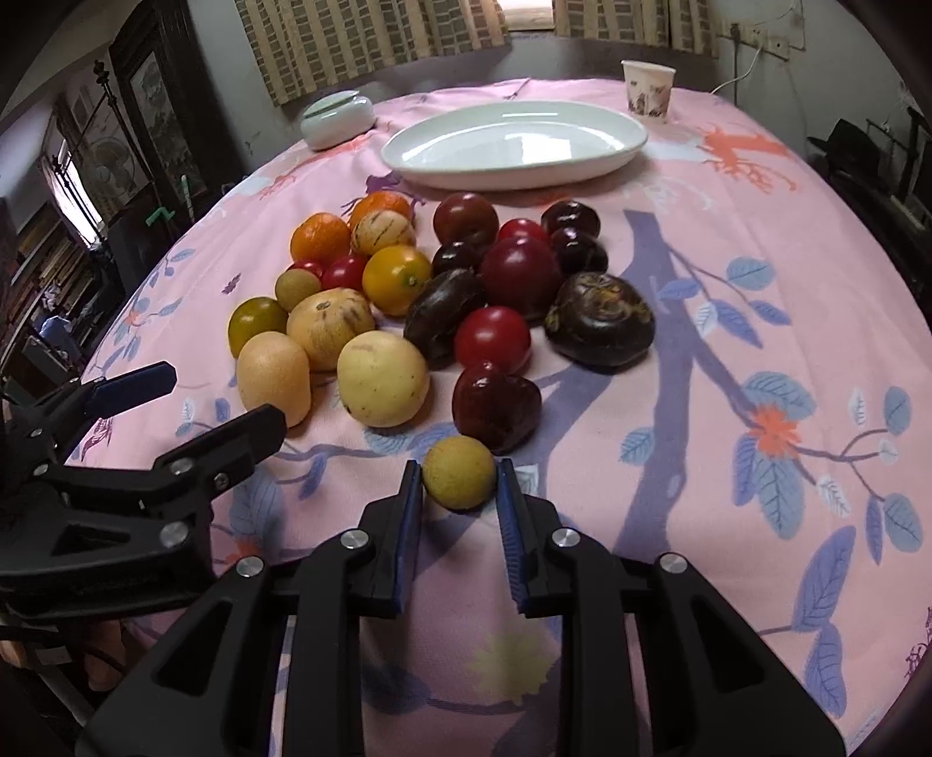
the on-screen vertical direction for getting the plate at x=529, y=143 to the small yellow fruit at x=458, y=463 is down
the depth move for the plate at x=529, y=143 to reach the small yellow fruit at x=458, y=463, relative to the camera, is closer
